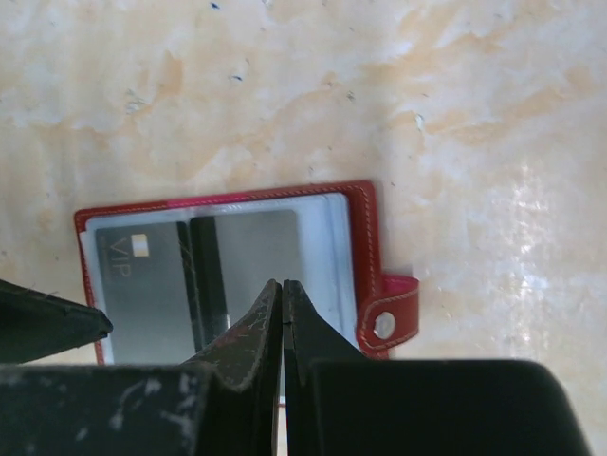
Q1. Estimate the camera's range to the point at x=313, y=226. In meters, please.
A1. Looks like 0.172 meters.

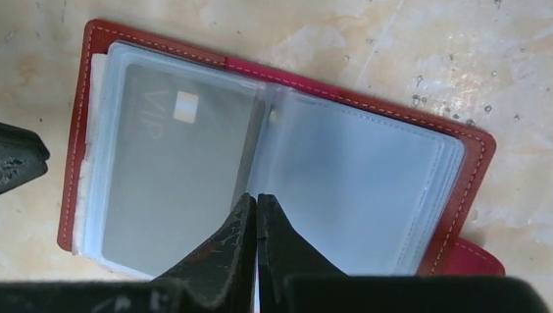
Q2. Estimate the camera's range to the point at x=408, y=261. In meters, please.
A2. Looks like 0.167 meters.

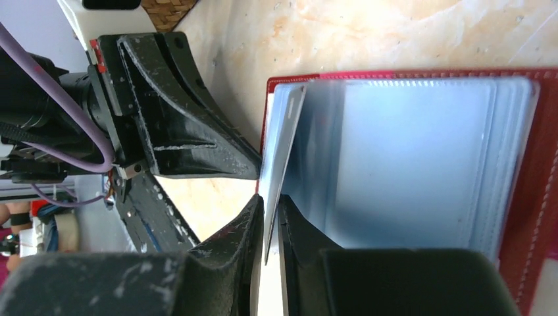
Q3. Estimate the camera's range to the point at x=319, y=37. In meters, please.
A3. Looks like 0.170 meters.

